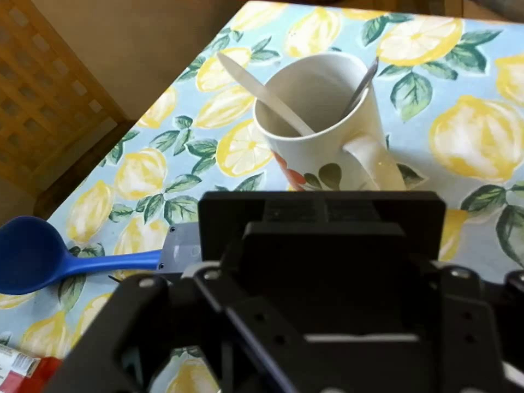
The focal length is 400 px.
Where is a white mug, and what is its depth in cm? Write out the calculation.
Pixel: (337, 159)
Endpoints: (272, 150), (379, 115)
Size in the image = sqrt((379 - 272)^2 + (150 - 115)^2) = 113 px
True size ≈ 7.5 cm
Depth = focal length * true size / size in the image = 400 * 7.5 / 113 = 26.5 cm
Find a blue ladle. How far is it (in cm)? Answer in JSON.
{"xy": [26, 261], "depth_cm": 43.4}
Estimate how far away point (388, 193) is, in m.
0.17
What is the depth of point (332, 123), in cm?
34.7
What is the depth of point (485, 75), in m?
0.35
